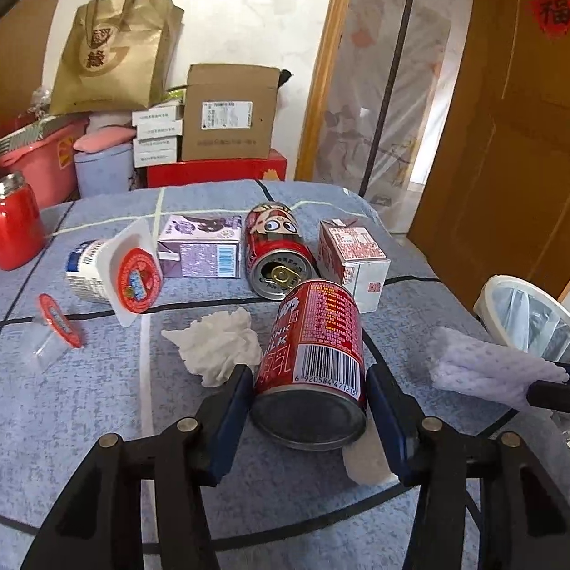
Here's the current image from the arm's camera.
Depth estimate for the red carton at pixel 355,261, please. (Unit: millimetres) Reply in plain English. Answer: The camera sees the red carton at pixel 355,261 at a depth of 192 millimetres.
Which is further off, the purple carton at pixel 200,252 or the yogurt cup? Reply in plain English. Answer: Between the purple carton at pixel 200,252 and the yogurt cup, the one lying at greater depth is the purple carton.
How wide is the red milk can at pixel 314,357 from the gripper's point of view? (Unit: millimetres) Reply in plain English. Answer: The breadth of the red milk can at pixel 314,357 is about 45 millimetres.
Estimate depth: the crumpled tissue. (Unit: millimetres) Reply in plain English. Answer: The depth of the crumpled tissue is 146 millimetres.
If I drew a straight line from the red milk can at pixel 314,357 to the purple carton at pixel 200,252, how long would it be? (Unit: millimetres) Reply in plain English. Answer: The red milk can at pixel 314,357 and the purple carton at pixel 200,252 sit about 146 millimetres from each other.
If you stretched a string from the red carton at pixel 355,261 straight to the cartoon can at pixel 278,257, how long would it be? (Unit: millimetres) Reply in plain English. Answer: The cartoon can at pixel 278,257 lies at a distance from the red carton at pixel 355,261 of about 56 millimetres.
